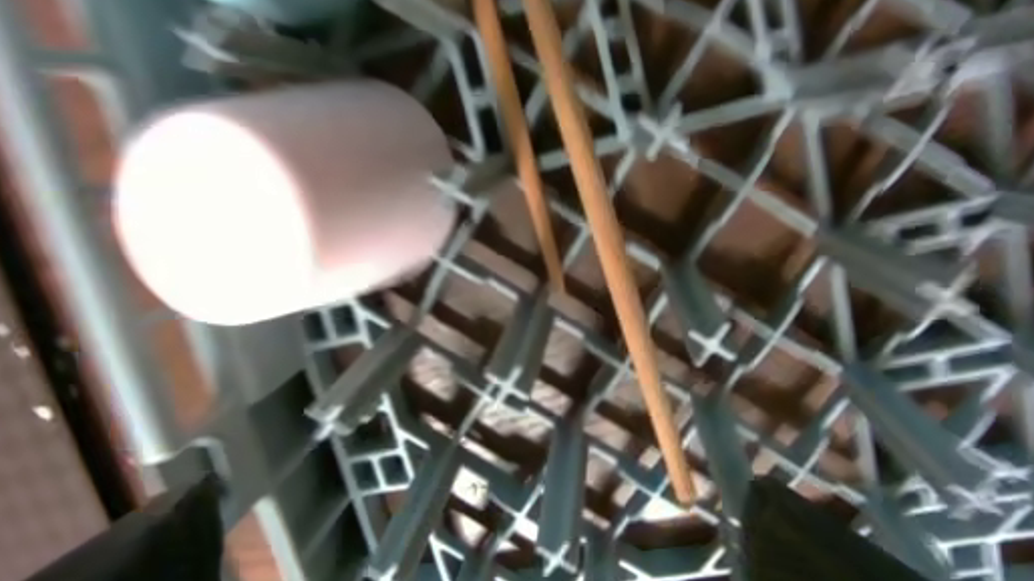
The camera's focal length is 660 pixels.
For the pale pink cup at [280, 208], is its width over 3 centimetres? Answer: Yes.
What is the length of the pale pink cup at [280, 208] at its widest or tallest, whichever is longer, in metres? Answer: 0.090
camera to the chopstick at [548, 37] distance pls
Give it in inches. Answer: 7.3
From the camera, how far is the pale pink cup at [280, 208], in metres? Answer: 0.160
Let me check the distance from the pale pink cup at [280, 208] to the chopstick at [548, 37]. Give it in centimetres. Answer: 9.0
